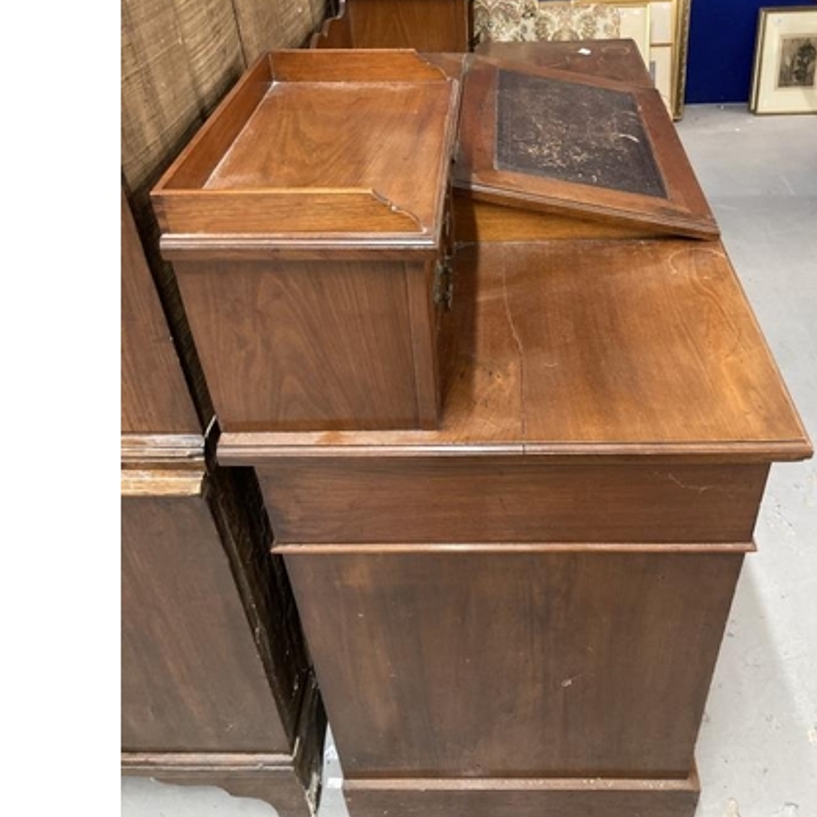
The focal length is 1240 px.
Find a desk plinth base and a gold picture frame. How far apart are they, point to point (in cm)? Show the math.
Desk plinth base: at (527, 800), depth ≈ 197.0 cm
Gold picture frame: at (654, 26), depth ≈ 456.2 cm
Difference in the image plane ≈ 203.8 cm
Depth difference = 456.2 - 197.0 = 259.2 cm
Distance = sqrt(difference in the image plane^2 + depth difference^2) = sqrt(203.8^2 + 259.2^2) = 329.7 cm
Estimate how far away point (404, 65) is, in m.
1.730
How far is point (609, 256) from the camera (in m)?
1.791
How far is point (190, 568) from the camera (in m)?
1.697
